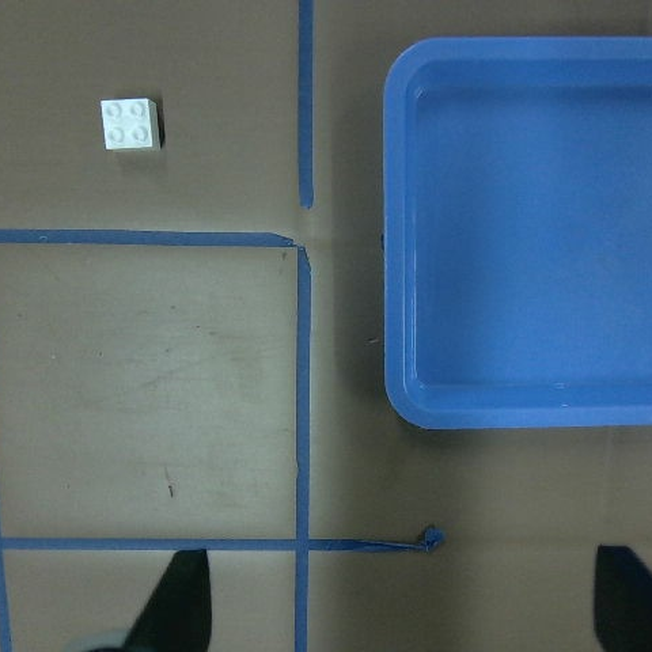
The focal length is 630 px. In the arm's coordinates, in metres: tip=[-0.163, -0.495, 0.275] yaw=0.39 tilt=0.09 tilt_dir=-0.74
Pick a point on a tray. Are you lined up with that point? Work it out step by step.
Tray: pixel (587, 265)
Spot straight below the gripper: (361, 332)
Error right in the picture ≈ 0.157 m
Error up in the picture ≈ 0.043 m
Picture right, in the arm's axes = (cos(yaw), sin(yaw)) = (cos(0.39), sin(0.39)) = (0.925, 0.380)
Picture up, in the arm's axes = (-sin(yaw), cos(yaw)) = (-0.380, 0.925)
Move = error right × picture right + error up × picture up = 0.157 × (0.925, 0.380) + 0.043 × (-0.380, 0.925) = (0.129, 0.099) m
Goal = tip + move = (-0.163, -0.495) + (0.129, 0.099) = (-0.034, -0.396) m
Distance to move = √(0.129² + 0.099²) = 0.163 m
Lined up (within 0.02 m)? 0.163 ≥ 0.02, so no
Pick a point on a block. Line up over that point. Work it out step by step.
Block: pixel (131, 128)
Spot straight below the gripper: (361, 332)
Error right in the picture ≈ -0.147 m
Error up in the picture ≈ 0.140 m
Picture right, in the arm's axes = (cos(yaw), sin(yaw)) = (cos(0.39), sin(0.39)) = (0.925, 0.380)
Picture up, in the arm's axes = (-sin(yaw), cos(yaw)) = (-0.380, 0.925)
Move = error right × picture right + error up × picture up = -0.147 × (0.925, 0.380) + 0.140 × (-0.380, 0.925) = (-0.189, 0.074) m
Goal = tip + move = (-0.163, -0.495) + (-0.189, 0.074) = (-0.352, -0.421) m
Distance to move = √((-0.189)² + 0.074²) = 0.203 m
Already lined up (within 0.02 m)? 0.203 ≥ 0.02, so no
